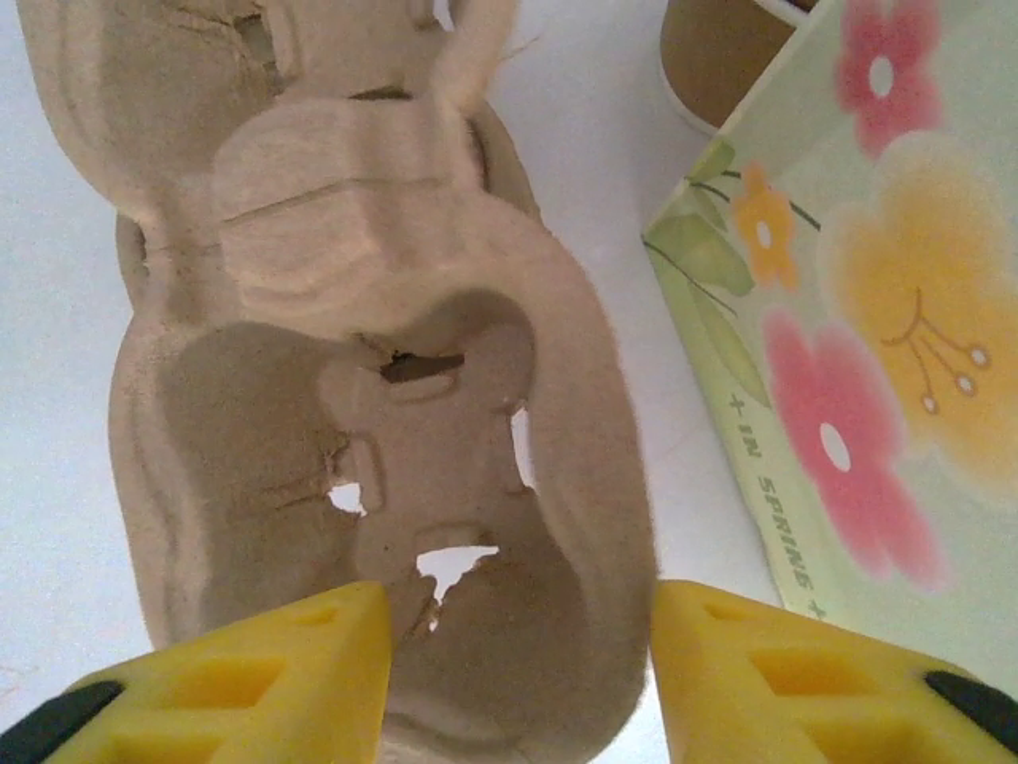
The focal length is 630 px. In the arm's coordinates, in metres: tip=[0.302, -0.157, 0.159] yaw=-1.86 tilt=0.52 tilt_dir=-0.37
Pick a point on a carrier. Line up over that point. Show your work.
Carrier: pixel (368, 366)
Spot straight below the gripper: (502, 499)
Offset right in the image ≈ -0.029 m
Offset up in the image ≈ 0.040 m
Image right, in the arm's axes = (cos(yaw), sin(yaw)) = (cos(-1.86), sin(-1.86)) = (-0.285, -0.958)
Image up, in the arm's axes = (-sin(yaw), cos(yaw)) = (0.958, -0.285)
Move = offset right * image right + offset up * image up = -0.029 * (-0.285, -0.958) + 0.040 * (0.958, -0.285) = (0.047, 0.016) m
Target = tip + move = (0.302, -0.157) + (0.047, 0.016) = (0.349, -0.141) m
Length of the move = sqrt(0.047^2 + 0.016^2) = 0.050 m
Already lined up (within 0.02 m)? 0.050 >= 0.02, so no
